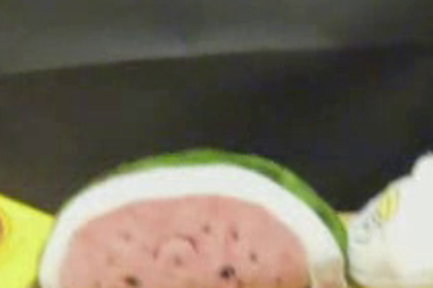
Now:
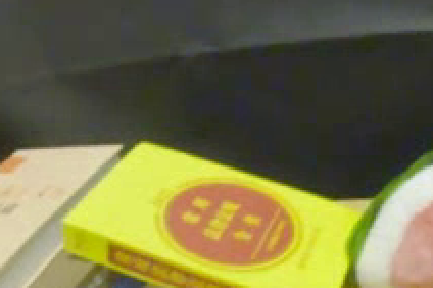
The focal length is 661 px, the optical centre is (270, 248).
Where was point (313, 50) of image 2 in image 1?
[67, 75]
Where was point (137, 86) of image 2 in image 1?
out of view
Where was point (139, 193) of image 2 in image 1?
out of view
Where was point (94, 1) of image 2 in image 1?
out of view
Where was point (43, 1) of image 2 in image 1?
out of view
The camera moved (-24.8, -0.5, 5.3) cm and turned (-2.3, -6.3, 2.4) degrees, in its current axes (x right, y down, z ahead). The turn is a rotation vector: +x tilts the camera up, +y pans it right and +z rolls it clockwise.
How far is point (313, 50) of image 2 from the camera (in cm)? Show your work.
In image 1: (67, 75)
Lens distortion: too large to triangulate
Depth ≈ 79.5 cm
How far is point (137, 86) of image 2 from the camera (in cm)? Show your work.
In image 1: out of view, so can't triangulate
Depth ≈ 85.6 cm
